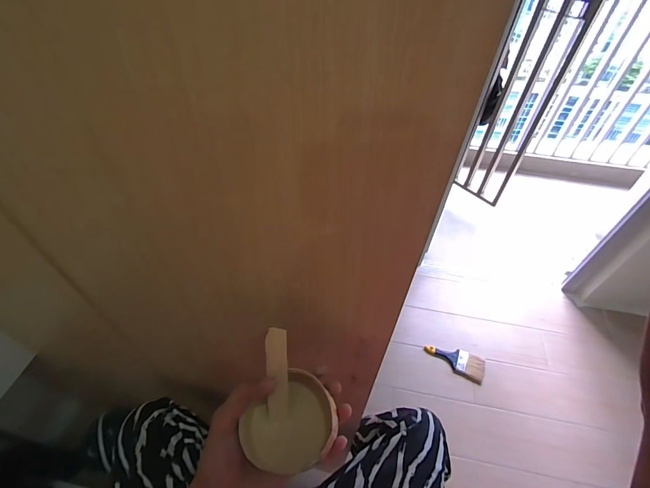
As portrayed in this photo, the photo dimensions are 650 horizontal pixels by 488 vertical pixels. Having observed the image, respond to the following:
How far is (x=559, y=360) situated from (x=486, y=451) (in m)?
0.50

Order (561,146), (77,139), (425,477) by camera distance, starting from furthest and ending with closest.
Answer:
(561,146), (425,477), (77,139)

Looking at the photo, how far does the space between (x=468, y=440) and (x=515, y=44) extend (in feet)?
5.64

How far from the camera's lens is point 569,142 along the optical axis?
2.00m

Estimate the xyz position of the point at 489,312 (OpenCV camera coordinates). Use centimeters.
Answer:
(79.1, 32.7, 162.6)

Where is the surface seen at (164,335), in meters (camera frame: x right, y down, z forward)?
(-0.302, 0.172, 0.644)

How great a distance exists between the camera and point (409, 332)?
1.45m

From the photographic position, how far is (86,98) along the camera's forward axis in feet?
1.59

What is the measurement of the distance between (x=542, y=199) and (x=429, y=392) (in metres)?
1.18

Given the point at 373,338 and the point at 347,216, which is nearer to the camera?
the point at 347,216

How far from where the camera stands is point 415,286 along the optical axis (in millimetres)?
1623

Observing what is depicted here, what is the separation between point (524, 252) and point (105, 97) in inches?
75.35

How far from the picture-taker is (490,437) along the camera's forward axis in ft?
4.14

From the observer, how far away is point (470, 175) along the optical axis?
188.7 cm

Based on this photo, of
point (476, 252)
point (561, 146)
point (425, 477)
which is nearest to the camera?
point (425, 477)

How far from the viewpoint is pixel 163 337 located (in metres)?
0.64

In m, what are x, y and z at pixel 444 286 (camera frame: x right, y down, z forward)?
(0.588, 0.209, 1.661)

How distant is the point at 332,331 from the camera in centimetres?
38.8

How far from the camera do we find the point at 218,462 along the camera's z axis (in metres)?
0.29

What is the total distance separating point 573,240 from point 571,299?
311mm

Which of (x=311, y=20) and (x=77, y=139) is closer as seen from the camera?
(x=77, y=139)

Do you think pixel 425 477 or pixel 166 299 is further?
pixel 166 299

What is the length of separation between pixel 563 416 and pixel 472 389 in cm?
30.4
